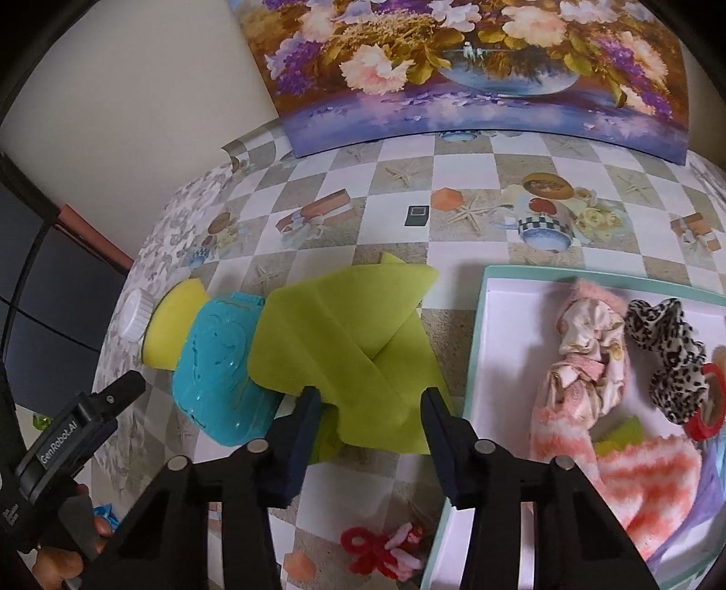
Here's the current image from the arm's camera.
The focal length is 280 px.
**Question:** the depth at the point at (552,135)?
(1) 13.2 centimetres
(2) 22.2 centimetres
**Answer:** (2) 22.2 centimetres

**Question:** is the point at (267,292) further away than 21 centimetres from cam
(1) Yes
(2) No
**Answer:** (1) Yes

**Question:** Please report the distance between the lens and the point at (159,231).
(1) 49.6 centimetres
(2) 24.5 centimetres
(3) 70.6 centimetres
(4) 34.9 centimetres
**Answer:** (1) 49.6 centimetres

**Question:** I need to know if the point at (362,147) is closer than 20 centimetres to the camera.
(1) Yes
(2) No
**Answer:** (2) No

**Question:** Say whether the point at (173,490) sits closer to the lens than the point at (134,246) does.
(1) No
(2) Yes
**Answer:** (2) Yes

**Question:** Based on this photo, what's the distance between the point at (552,135) and the point at (267,292)?
(1) 37.7 centimetres
(2) 19.1 centimetres
**Answer:** (1) 37.7 centimetres

**Question:** In this picture, how far from the camera is the point at (450,98)?
(1) 73.2 centimetres
(2) 128.4 centimetres
(3) 23.7 centimetres
(4) 41.7 centimetres
**Answer:** (3) 23.7 centimetres

